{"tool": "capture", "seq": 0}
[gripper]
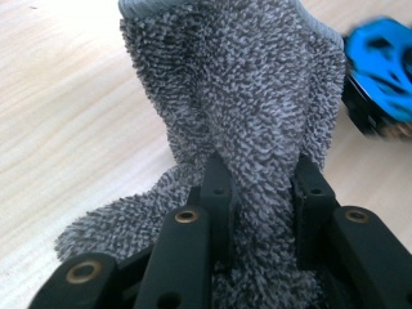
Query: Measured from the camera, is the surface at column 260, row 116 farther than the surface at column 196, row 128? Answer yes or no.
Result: No
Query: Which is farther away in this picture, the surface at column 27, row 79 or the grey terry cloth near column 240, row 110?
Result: The surface at column 27, row 79
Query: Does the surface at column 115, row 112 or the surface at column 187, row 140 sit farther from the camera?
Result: The surface at column 115, row 112
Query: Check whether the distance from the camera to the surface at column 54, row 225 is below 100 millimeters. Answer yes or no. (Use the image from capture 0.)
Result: No
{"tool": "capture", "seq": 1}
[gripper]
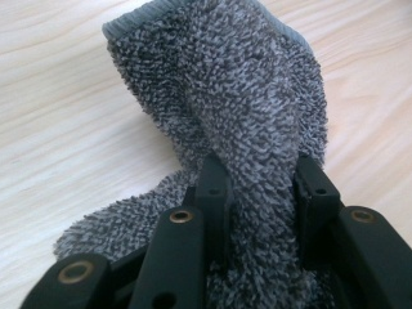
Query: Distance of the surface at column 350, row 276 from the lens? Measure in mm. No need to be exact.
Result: Approx. 61 millimeters
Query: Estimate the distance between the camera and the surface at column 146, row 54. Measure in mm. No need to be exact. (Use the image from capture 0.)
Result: Approx. 98 millimeters
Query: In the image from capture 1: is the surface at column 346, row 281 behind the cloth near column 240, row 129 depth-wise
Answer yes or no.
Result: No
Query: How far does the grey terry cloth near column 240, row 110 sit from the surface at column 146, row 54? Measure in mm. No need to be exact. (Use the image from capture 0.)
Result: Approx. 39 millimeters
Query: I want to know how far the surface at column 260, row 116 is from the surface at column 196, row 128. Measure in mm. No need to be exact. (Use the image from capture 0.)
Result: Approx. 37 millimeters
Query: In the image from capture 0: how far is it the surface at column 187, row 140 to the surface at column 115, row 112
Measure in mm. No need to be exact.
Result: Approx. 98 millimeters
